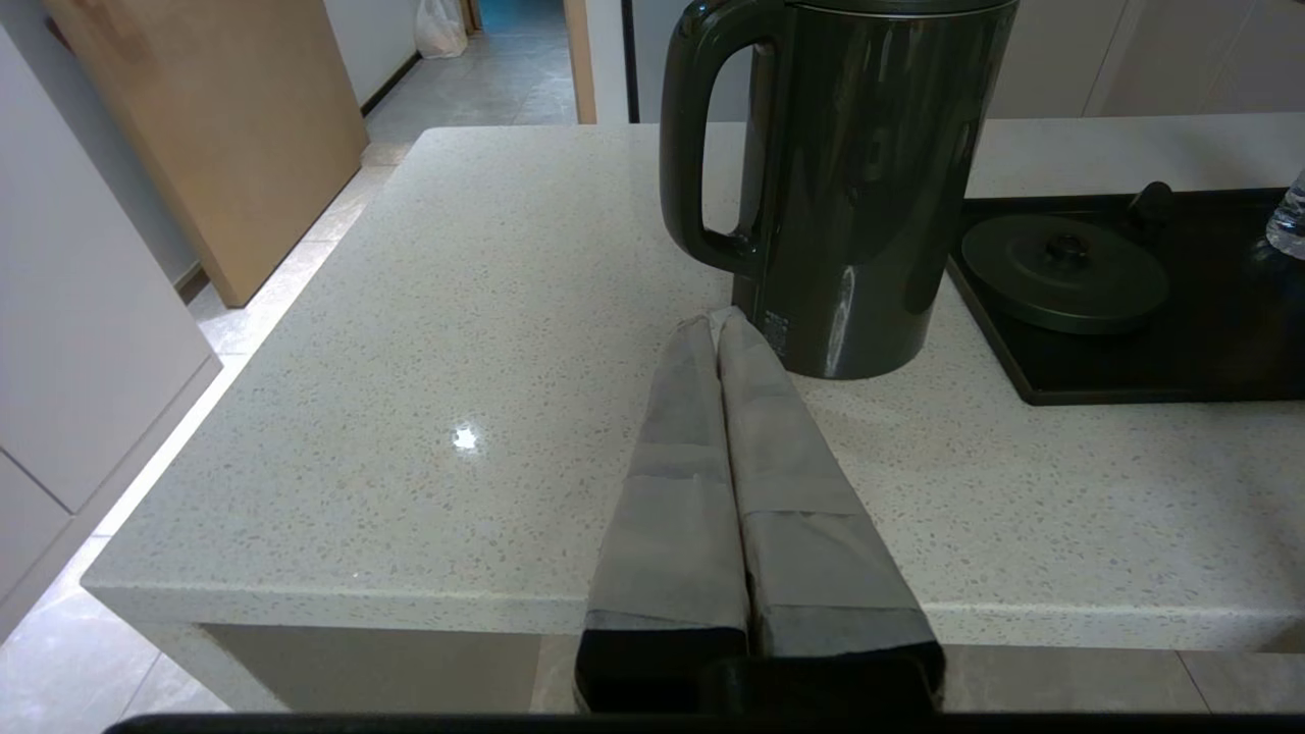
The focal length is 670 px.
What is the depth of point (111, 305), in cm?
163.9
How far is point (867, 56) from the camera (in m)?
0.32
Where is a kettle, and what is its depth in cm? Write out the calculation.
Location: (857, 182)
Endpoints: (660, 190), (966, 190)
Size in the image = 966 - 660 = 306 px
Real size ≈ 17.2 cm
Distance = focal length × real size / size in the image = 670 × 17.2 / 306 = 37.7 cm
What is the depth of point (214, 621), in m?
0.37
